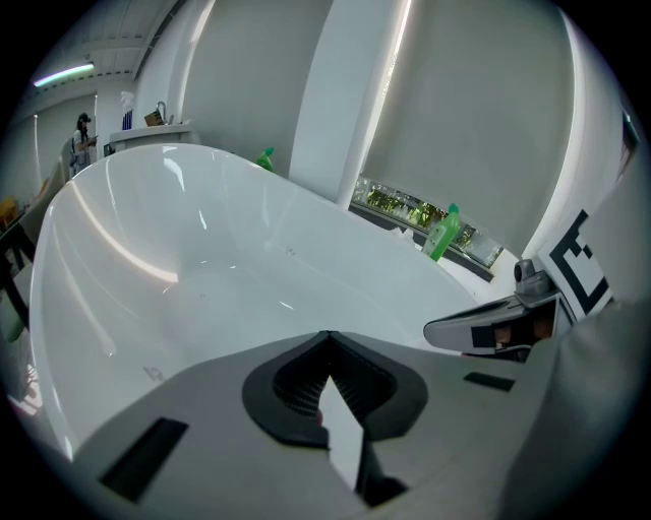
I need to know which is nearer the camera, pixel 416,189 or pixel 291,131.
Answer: pixel 416,189
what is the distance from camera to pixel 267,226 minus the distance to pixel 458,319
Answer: 16.4 inches
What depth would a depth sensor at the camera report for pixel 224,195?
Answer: 21.3 inches
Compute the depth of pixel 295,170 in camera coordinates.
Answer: 19.0 inches
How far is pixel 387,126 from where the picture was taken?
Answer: 16.6 inches
